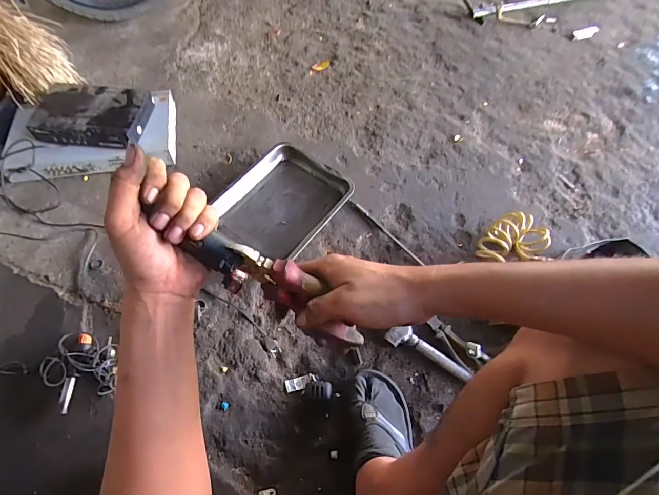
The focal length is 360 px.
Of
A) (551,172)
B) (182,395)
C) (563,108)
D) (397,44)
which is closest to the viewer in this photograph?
(182,395)

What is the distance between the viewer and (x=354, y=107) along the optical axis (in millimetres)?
1142

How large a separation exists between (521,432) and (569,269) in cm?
15.5

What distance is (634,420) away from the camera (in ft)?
0.899

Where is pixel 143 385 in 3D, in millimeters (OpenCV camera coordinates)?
(-164, 121, 303)

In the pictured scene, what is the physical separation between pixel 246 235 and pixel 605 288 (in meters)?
0.740

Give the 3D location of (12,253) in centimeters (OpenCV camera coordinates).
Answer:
(-75.1, 1.5, 80.4)

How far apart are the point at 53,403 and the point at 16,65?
2.796 feet

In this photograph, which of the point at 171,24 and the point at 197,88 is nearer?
the point at 197,88

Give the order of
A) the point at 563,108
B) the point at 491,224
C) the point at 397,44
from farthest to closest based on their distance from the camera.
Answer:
the point at 397,44
the point at 563,108
the point at 491,224

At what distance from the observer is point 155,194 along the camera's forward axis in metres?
0.303

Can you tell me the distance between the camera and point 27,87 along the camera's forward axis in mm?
917

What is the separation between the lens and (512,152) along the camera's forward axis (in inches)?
42.70

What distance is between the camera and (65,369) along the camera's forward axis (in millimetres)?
663

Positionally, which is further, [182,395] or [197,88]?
[197,88]

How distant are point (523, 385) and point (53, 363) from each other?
0.775 metres

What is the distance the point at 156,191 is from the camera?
11.98 inches

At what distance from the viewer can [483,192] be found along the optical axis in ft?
3.268

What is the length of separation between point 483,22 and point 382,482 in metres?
1.515

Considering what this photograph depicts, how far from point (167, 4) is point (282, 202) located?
101.4cm

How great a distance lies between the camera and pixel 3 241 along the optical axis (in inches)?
32.31

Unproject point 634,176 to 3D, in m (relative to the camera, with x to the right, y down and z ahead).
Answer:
(0.859, -0.201, 1.051)

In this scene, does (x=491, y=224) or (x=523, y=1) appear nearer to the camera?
(x=491, y=224)
